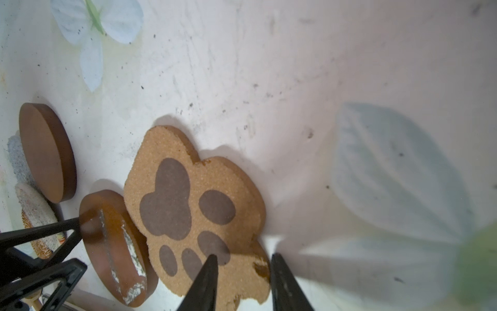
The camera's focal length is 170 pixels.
alignment offset from the tool axis to the paw-shaped coaster at (195, 206) = left by 27 mm, then up by 20 mm
the taped brown disc coaster at (114, 242) horizontal offset from tool tip = left by 110 mm
gripper-frame up/down to the plain brown disc at (47, 148) = up by 19 mm
hand lateral shift for the plain brown disc at (47, 148) = left by 208 mm
the taped brown disc coaster at (114, 242) distance to camera = 150 mm
remaining TCP advance to the plain brown disc at (47, 148) = 115 mm
the paw-shaped coaster at (195, 206) depth along approach from fingertips = 20 mm
